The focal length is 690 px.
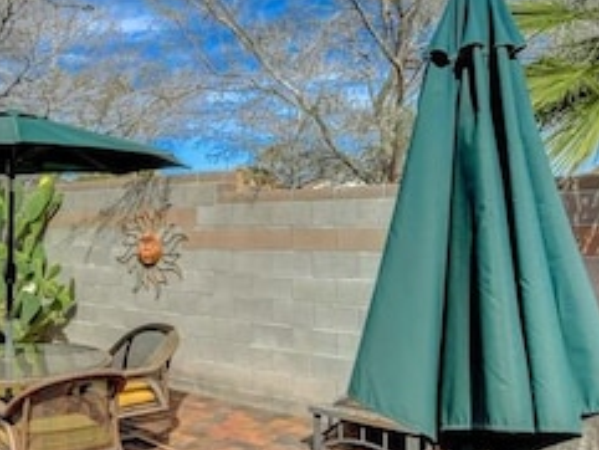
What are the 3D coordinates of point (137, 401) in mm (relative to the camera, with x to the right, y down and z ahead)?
(-1131, 1218, 4615)

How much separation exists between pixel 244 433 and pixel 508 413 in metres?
4.01

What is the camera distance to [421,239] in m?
2.10

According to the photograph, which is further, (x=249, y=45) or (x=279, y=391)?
(x=249, y=45)

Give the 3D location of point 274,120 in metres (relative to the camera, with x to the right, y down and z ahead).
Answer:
(-0.39, -1.35, 9.06)

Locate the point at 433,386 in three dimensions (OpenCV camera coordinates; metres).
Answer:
(0.35, 0.45, 2.02)

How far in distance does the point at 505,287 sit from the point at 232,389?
4988mm

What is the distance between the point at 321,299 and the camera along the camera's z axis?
20.1 ft

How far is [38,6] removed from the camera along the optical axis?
1203 centimetres

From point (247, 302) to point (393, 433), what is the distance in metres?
2.02

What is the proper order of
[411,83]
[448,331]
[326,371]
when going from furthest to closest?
1. [411,83]
2. [326,371]
3. [448,331]

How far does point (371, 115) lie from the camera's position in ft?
27.2

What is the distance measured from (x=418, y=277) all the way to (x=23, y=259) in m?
6.51

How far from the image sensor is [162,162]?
4895mm

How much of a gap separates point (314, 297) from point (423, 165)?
13.6ft

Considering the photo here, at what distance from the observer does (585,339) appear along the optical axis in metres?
2.14

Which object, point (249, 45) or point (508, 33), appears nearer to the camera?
point (508, 33)

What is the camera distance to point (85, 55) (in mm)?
12978

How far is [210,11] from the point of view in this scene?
8386 millimetres

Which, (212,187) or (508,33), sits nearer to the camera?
(508,33)

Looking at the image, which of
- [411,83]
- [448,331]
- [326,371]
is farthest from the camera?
[411,83]

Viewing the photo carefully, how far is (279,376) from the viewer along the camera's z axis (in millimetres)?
6371

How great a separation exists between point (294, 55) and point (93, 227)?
319 centimetres
